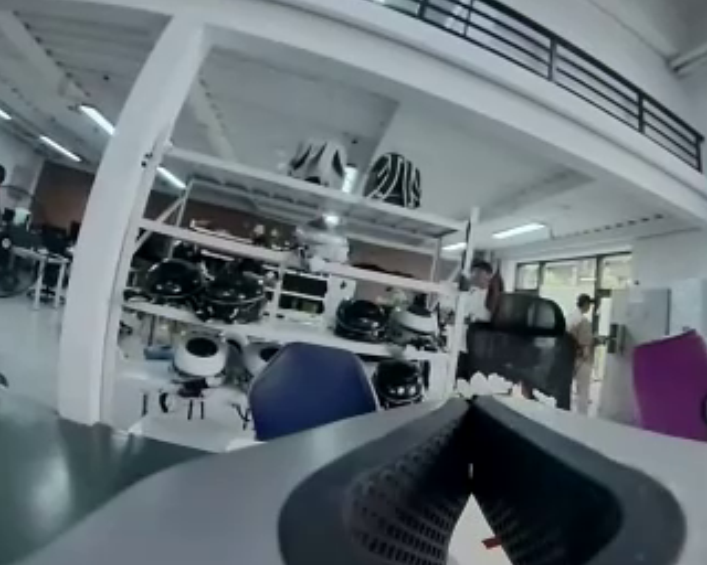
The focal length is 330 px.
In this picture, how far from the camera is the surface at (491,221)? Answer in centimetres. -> About 405.4cm
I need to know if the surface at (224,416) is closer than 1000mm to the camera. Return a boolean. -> False
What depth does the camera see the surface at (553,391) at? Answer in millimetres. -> About 1195mm
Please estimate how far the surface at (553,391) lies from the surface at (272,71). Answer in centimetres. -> About 296.3cm
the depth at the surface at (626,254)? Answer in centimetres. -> About 356.6cm
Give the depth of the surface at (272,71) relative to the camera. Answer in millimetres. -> About 2516mm
